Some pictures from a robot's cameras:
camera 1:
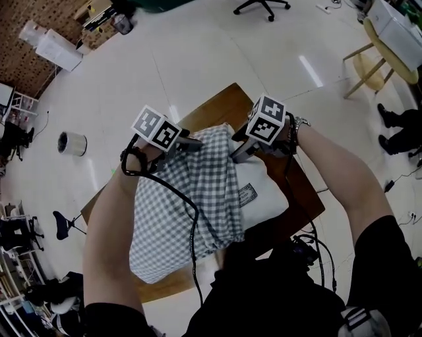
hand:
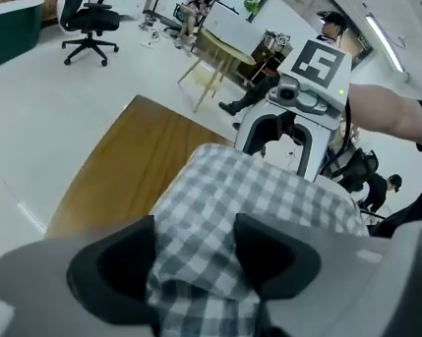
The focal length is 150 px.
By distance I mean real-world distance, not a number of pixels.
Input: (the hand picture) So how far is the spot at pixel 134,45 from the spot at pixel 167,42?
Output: 80 cm.
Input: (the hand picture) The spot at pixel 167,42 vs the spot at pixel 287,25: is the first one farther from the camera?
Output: No.
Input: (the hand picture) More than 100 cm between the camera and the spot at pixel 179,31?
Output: Yes.
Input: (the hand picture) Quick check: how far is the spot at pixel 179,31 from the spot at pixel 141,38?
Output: 123 cm.
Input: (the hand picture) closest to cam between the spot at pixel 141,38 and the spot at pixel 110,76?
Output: The spot at pixel 110,76.
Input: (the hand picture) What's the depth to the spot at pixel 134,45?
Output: 148 cm.
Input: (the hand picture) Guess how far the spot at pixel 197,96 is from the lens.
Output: 164 cm.
